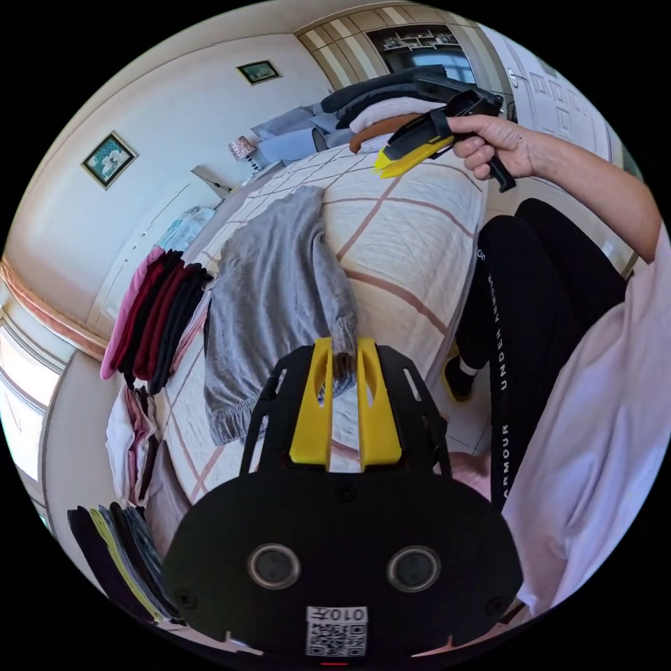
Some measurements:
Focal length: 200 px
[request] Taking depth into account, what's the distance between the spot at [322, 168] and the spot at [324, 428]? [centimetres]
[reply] 89.8
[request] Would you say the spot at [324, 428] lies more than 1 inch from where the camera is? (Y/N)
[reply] Y.
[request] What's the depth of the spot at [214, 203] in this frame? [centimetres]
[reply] 161.9
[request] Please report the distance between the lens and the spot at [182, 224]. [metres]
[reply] 1.287
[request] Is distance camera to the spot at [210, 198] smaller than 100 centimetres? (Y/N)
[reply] N.
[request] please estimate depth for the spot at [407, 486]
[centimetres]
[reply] 4.7
